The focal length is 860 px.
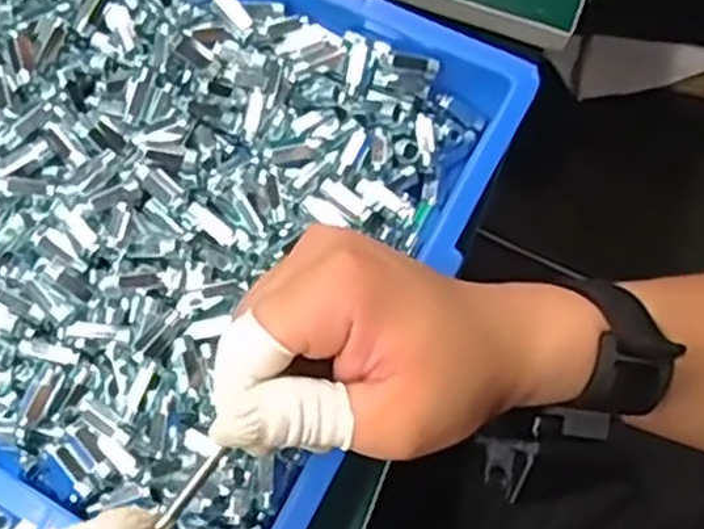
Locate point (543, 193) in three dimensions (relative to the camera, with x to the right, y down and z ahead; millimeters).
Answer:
(265, -98, 1258)

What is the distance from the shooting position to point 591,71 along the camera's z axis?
868mm

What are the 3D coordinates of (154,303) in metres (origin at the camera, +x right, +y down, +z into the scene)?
(-0.088, 0.018, 0.372)

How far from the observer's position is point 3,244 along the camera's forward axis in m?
0.38

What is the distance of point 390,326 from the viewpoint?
0.960 feet

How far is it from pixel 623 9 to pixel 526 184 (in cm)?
48.7

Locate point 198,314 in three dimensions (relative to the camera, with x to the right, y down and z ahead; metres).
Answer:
(-0.069, 0.022, 0.376)

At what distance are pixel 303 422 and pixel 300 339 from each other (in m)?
0.03

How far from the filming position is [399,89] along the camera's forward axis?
0.43 meters

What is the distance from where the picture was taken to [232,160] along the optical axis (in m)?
0.43

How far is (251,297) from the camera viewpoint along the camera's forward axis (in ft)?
1.00

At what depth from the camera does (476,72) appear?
423 mm

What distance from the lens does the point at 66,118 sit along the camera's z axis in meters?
0.40

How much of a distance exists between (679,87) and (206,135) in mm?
592

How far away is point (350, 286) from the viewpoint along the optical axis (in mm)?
290
